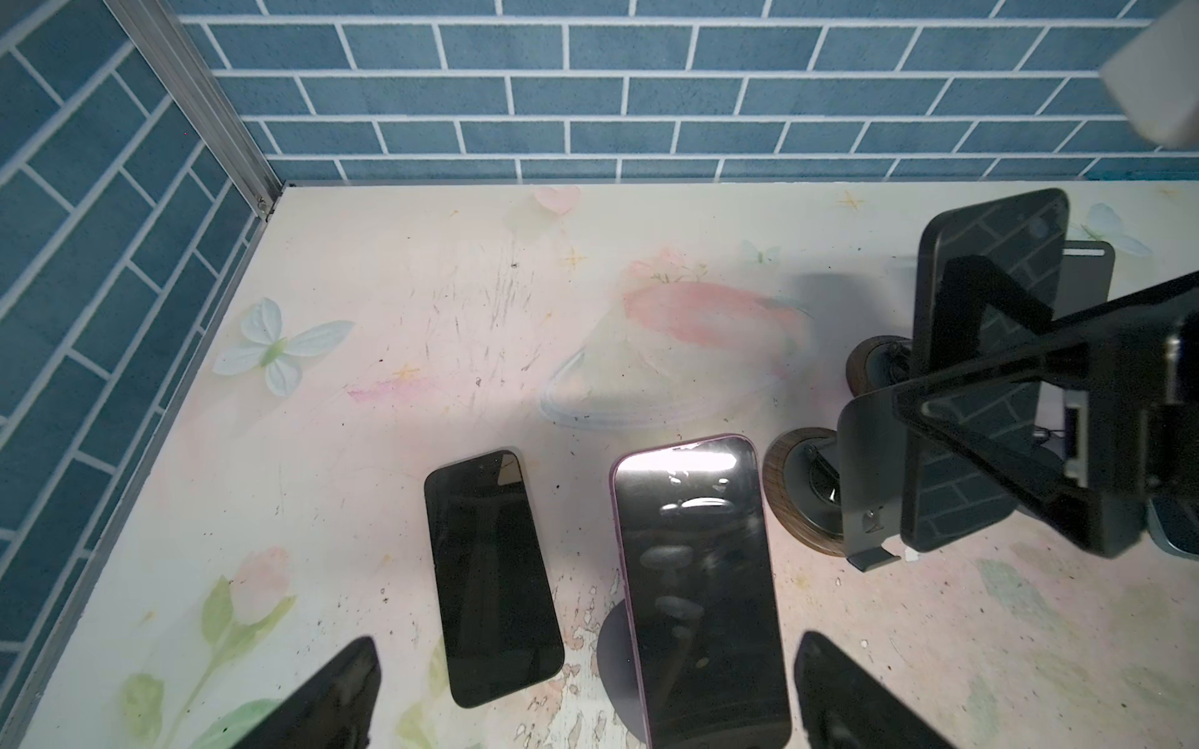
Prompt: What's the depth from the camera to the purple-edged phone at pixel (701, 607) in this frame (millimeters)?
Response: approximately 194 mm

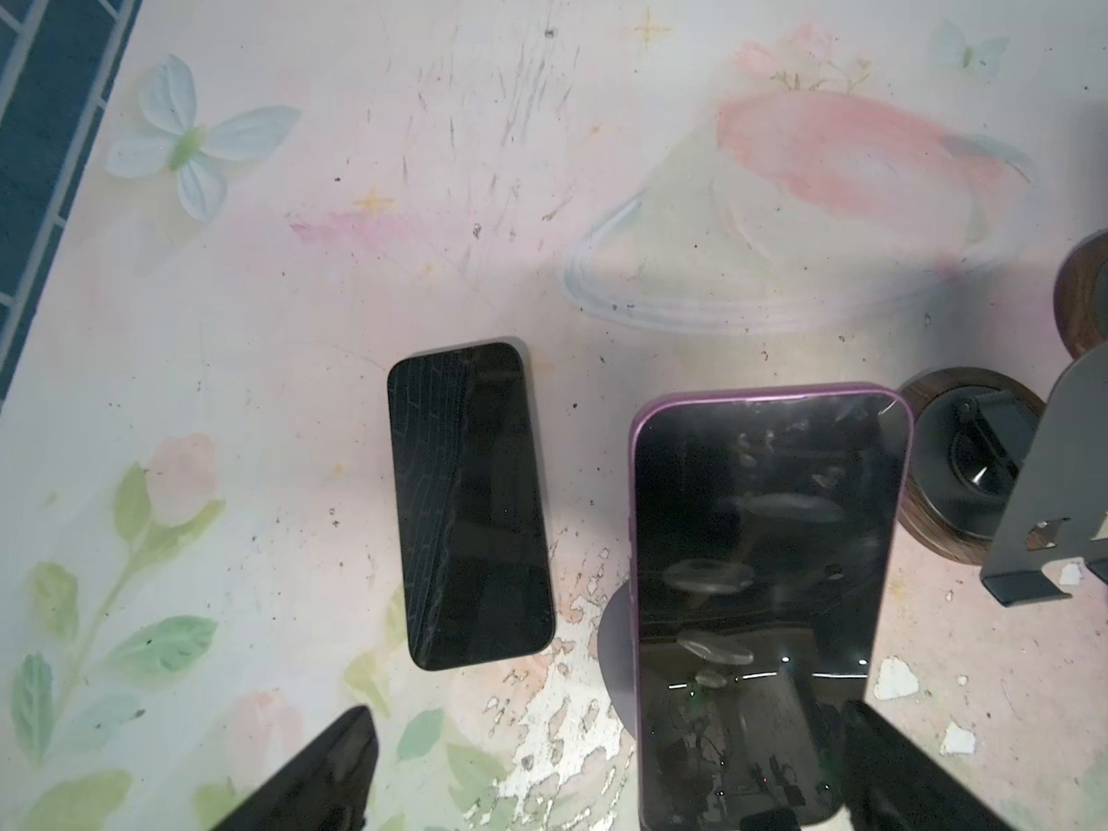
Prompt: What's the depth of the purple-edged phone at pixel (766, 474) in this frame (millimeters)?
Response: approximately 117 mm

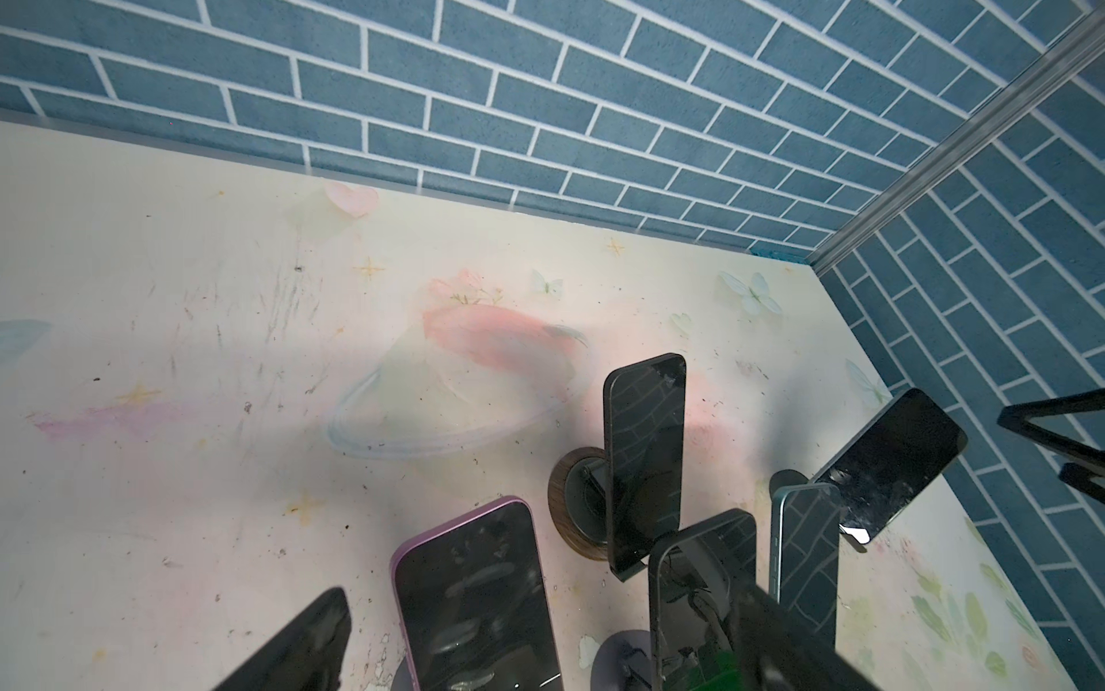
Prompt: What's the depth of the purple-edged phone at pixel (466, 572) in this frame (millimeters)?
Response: approximately 180 mm

